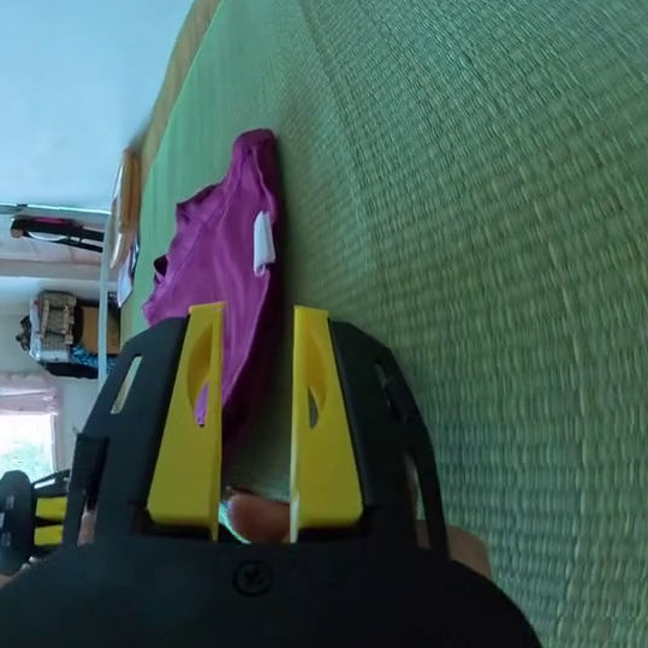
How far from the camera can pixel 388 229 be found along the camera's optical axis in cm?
21.0

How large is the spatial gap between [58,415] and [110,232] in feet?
10.077

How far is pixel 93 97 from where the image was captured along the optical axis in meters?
0.934

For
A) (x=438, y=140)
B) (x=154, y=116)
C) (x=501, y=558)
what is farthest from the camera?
(x=154, y=116)

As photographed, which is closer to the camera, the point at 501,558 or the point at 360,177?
the point at 501,558

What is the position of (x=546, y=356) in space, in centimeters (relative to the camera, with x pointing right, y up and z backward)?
(9.8, -1.4, -13.3)

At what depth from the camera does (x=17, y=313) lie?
9.417 ft

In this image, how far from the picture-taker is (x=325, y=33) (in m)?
0.266

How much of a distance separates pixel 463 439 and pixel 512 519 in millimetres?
48

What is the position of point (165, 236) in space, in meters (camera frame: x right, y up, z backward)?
(-0.395, 0.225, -0.770)

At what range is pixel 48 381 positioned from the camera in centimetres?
307.6

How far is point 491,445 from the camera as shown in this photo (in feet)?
0.488

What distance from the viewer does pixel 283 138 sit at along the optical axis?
0.323 meters

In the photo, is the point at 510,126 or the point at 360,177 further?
the point at 360,177

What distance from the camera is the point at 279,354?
0.960 feet

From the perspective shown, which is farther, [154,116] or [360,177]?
[154,116]

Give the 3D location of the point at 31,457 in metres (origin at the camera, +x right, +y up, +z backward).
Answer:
(-3.518, -1.711, -2.929)

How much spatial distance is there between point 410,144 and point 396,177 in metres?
0.024

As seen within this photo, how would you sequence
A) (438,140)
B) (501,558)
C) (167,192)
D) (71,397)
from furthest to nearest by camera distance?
(71,397)
(167,192)
(438,140)
(501,558)

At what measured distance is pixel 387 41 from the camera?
8.19 inches

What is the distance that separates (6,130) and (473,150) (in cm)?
175.3

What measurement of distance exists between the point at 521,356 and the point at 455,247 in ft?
0.217

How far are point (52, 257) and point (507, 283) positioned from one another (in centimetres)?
320.0
